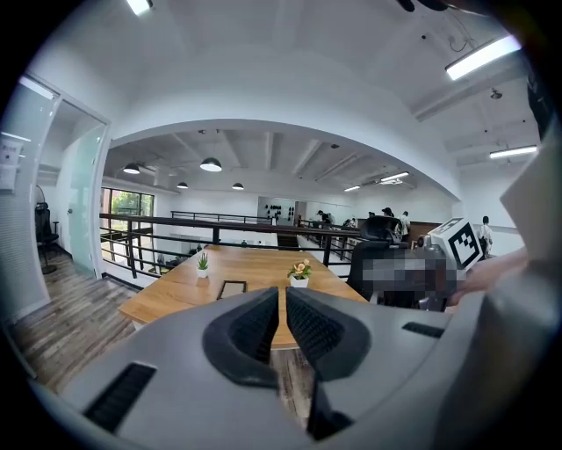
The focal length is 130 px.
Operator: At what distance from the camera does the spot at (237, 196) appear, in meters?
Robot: 5.756 meters
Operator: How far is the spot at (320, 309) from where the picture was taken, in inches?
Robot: 2.6 inches
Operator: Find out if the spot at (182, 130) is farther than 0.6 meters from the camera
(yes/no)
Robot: yes
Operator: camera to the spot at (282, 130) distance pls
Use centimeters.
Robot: 142.0 centimeters
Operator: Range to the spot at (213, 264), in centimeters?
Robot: 78.1 centimeters
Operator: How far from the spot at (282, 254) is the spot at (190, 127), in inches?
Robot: 74.1 inches
